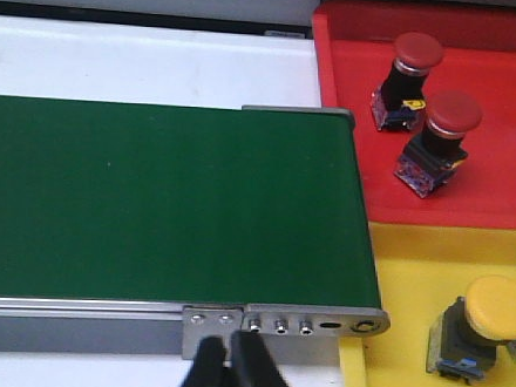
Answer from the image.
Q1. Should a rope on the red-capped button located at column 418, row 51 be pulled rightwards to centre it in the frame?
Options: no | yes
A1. no

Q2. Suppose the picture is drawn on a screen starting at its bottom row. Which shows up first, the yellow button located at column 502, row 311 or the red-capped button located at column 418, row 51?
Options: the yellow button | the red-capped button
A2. the yellow button

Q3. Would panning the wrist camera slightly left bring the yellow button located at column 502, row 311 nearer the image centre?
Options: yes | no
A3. no

